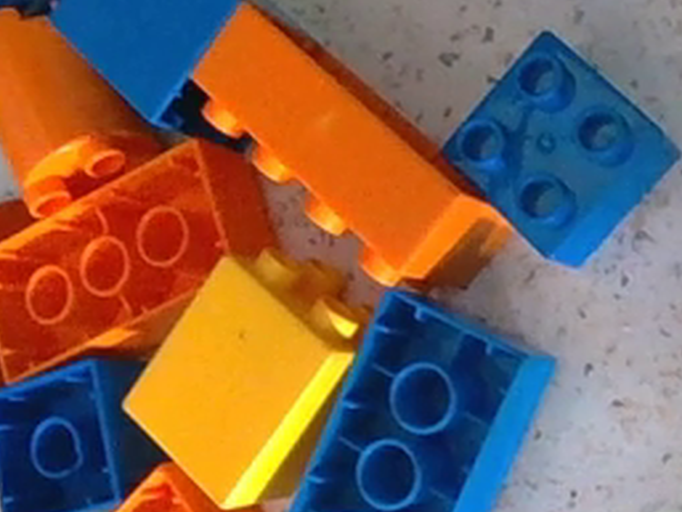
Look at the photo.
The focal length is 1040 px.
how far away is the surface at 51,423 from the camera in this shot
Round it. Tell me briefly. The depth of the surface at 51,423 is 24 cm.
how far away is the surface at 115,171 from the camera in this shot
Round it. Tell me briefly. The depth of the surface at 115,171 is 24 cm.
how far away is the surface at 614,282 from the camera in this shot
Round it. Tell me briefly. The depth of the surface at 614,282 is 20 cm.
how far away is the surface at 558,184 from the camera in this shot
Round it. Tell me briefly. The depth of the surface at 558,184 is 19 cm.
how far away is the surface at 147,436 from the camera in this shot
Round it. Tell me briefly. The depth of the surface at 147,436 is 23 cm.
how far away is the surface at 367,449 from the camera in this shot
Round it. Tell me briefly. The depth of the surface at 367,449 is 20 cm.
How far away does the surface at 478,14 sit from the point where this was shot? Round it. Tell me briefly. From where the picture was taken, the surface at 478,14 is about 22 cm away.
Can you estimate how far the surface at 367,449 is from the surface at 478,14? Round it. Tell me briefly. As the crow flies, the surface at 478,14 to the surface at 367,449 is 9 cm.
